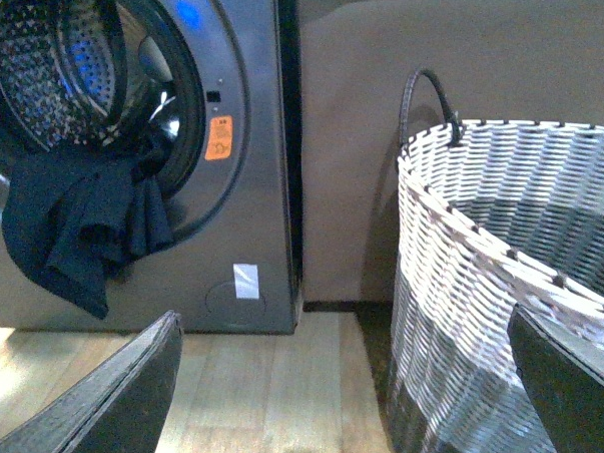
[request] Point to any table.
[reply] no table visible
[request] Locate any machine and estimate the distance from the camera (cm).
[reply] (x=253, y=134), 54.9 centimetres
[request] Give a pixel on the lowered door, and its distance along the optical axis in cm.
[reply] no lowered door visible
